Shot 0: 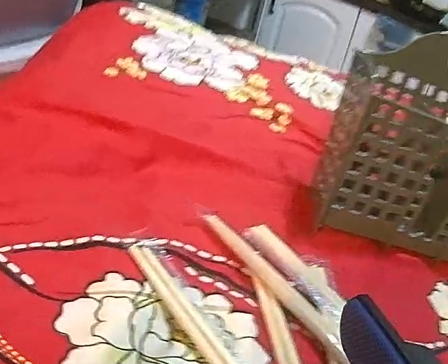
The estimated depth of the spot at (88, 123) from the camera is 12.9 inches.
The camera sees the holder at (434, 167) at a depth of 10.9 inches.
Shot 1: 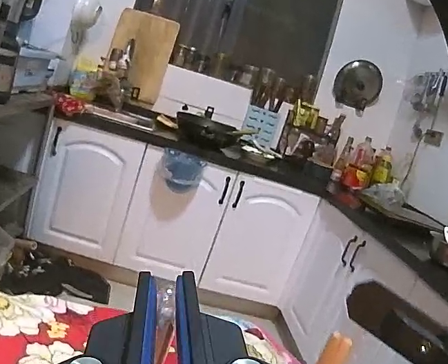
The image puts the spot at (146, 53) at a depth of 84.7 inches.
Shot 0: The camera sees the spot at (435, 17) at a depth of 66.0 inches.
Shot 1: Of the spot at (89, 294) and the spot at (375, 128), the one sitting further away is the spot at (375, 128).
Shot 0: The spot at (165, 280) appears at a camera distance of 8.3 inches.
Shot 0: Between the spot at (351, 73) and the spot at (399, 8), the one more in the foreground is the spot at (351, 73).
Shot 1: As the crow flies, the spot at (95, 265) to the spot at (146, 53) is 44.0 inches.
